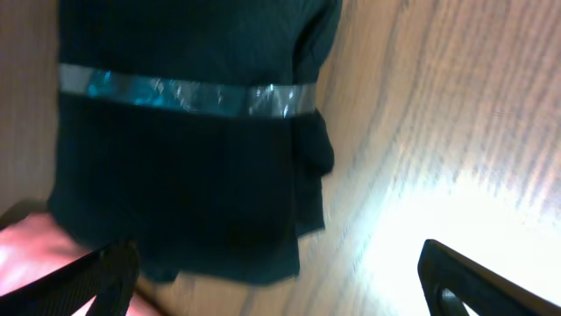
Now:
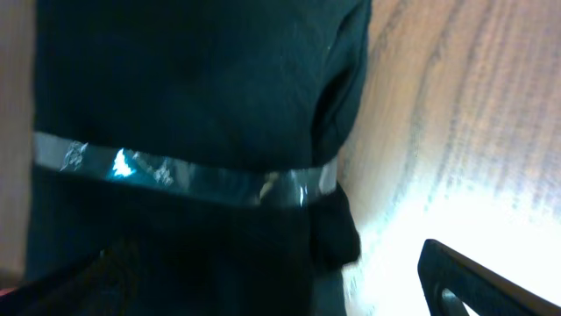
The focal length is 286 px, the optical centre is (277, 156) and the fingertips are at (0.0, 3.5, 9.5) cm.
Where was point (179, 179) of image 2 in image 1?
[183, 97]
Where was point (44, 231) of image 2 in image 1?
[70, 148]
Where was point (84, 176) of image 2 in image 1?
[104, 99]
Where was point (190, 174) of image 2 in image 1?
[193, 92]
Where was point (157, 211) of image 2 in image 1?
[166, 129]
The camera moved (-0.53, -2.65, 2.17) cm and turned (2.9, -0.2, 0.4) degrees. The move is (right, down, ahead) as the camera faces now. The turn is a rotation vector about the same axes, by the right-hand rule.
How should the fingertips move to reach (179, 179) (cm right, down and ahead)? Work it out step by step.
In image 1: (183, 97)
Lens distortion: small
With the camera's turn undone = (183, 97) rotated by (-2.9, 0.2, -0.4) degrees = (185, 113)
Shift in y = 113 − 179 = -66 px
Pixels from centre = 113 − 156 = -43 px
Depth = (focal length × move down − pixels from centre × move ahead) ÷ shift = (286 × (-2.65) − (-43) × 2.17) ÷ (-66) = (-757.9 − (-93.31)) ÷ (-66) = -664.59 ÷ (-66) = 10.1 cm
Right of the camera = (x − centre x) × depth ÷ focal length = (179 − 277) × 10.1 ÷ 286 = -3.5 cm
Down from the camera = (y − centre y) × depth ÷ focal length = (179 − 156) × 10.1 ÷ 286 = 0.8 cm
From the fingertips = (right, down, depth) − fingertips = (-3.5, 0.8, 10.1) − (0.0, 3.5, 9.5) = (-3.5, -2.7, 0.6) cm
Between the fingers? no
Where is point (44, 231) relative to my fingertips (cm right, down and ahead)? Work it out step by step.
In image 1: (70, 148)
Lens distortion: small
With the camera's turn undone = (70, 148) rotated by (-2.9, 0.2, -0.4) degrees = (72, 164)
Shift in y = 164 − 231 = -67 px
Pixels from centre = 164 − 156 = 8 px
Depth = (focal length × move down − pixels from centre × move ahead) ÷ shift = (286 × (-2.65) − 8 × 2.17) ÷ (-67) = (-757.9 − 17.36) ÷ (-67) = -775.26 ÷ (-67) = 11.6 cm
Right of the camera ≈ -9.6 cm
Down from the camera ≈ 3.1 cm
From the fingertips = (right, down, depth) − fingertips = (-9.6, 3.1, 11.6) − (0.0, 3.5, 9.5) = (-9.6, -0.4, 2.1) cm
Between the fingers? no
